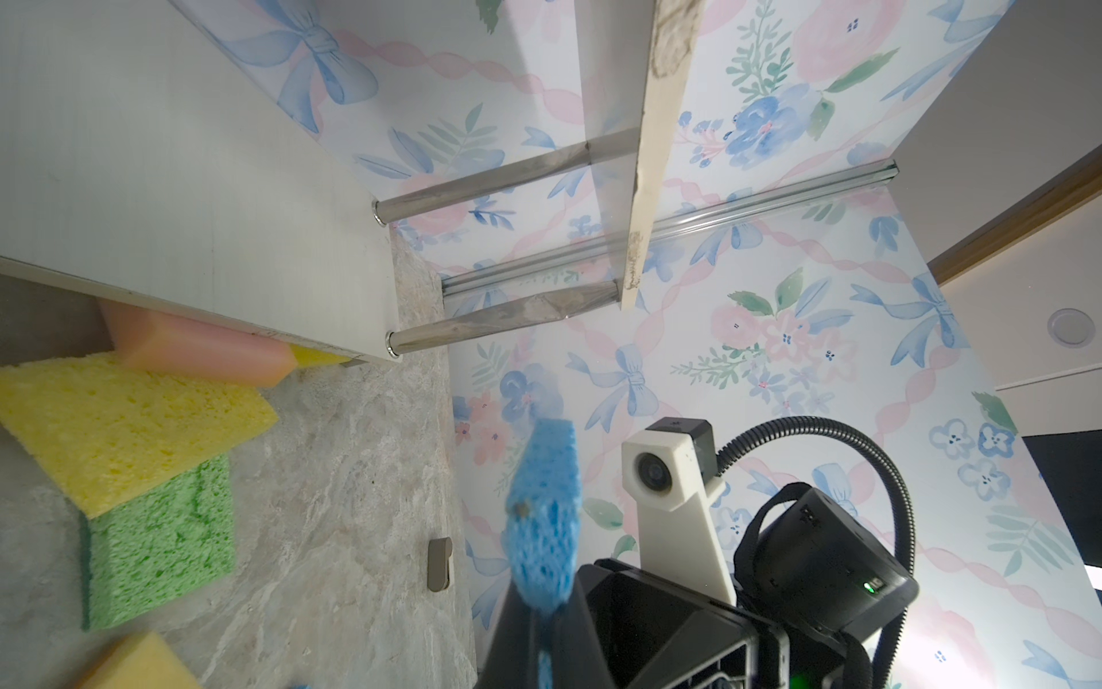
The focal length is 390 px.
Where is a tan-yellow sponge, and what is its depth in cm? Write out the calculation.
Location: (112, 426)
Opposite edges: (105, 353), (168, 479)
Span in pixels = √((168 − 105)² + (479 − 353)²) = 141 px
True span ≈ 7.7 cm
Depth = focal length × true span / span in pixels = 390 × 7.7 / 141 = 21.3 cm
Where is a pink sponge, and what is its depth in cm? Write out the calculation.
Location: (162, 343)
Opposite edges: (189, 376), (200, 322)
Span in pixels = √((200 − 189)² + (376 − 322)²) = 55 px
True span ≈ 3.3 cm
Depth = focal length × true span / span in pixels = 390 × 3.3 / 55 = 23.4 cm
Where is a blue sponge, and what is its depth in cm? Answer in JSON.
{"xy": [548, 553], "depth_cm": 7.5}
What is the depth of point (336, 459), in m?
0.420
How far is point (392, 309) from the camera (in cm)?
47.1
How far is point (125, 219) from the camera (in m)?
0.208
